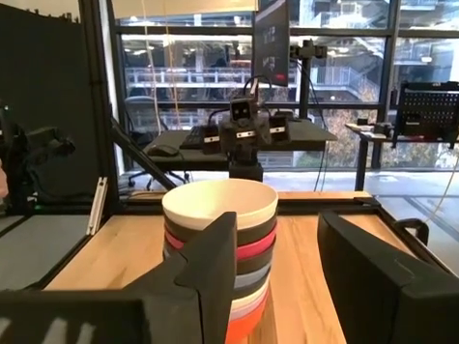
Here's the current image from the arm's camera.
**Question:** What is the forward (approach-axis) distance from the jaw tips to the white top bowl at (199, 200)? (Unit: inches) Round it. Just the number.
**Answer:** 12

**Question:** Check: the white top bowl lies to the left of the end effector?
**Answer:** yes

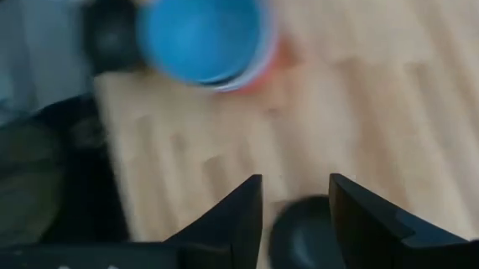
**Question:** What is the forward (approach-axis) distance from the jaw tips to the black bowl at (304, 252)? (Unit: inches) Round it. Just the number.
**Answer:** 9

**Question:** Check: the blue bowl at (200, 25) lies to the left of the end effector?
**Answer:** yes

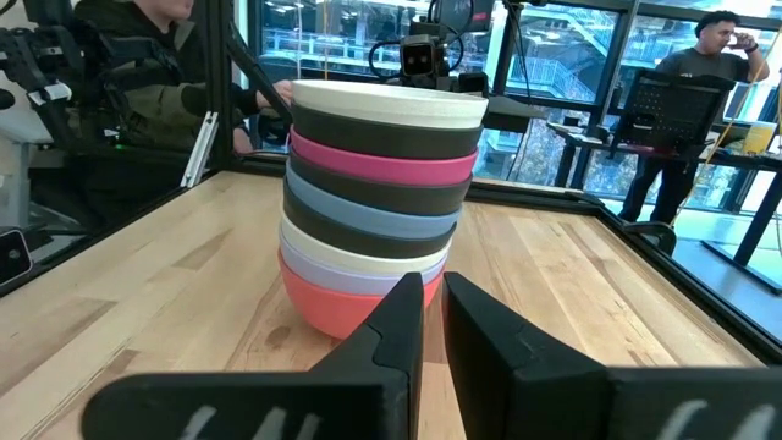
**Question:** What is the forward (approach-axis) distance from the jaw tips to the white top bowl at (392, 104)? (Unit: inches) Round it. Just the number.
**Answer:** 6

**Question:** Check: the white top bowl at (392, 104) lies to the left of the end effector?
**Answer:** yes

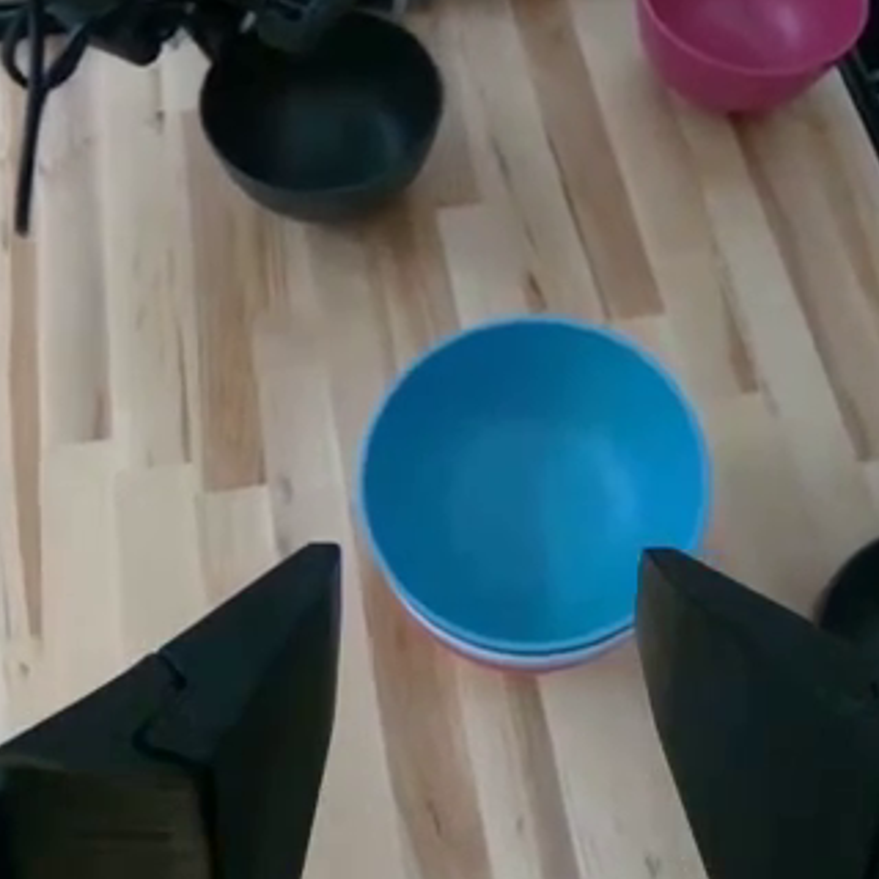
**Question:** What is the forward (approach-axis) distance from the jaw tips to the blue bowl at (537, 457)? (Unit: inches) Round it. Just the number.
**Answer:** 12

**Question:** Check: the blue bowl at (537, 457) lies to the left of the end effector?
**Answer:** no

